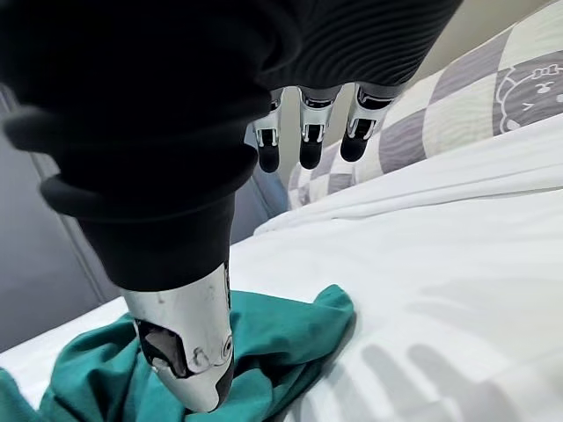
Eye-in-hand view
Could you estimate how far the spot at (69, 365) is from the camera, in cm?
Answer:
17.8
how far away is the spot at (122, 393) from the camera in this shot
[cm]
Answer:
15.6
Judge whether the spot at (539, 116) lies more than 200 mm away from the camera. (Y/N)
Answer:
Y.
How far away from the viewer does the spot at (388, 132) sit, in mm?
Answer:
623
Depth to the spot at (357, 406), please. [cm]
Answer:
10.7
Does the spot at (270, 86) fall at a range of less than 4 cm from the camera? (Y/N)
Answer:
N.
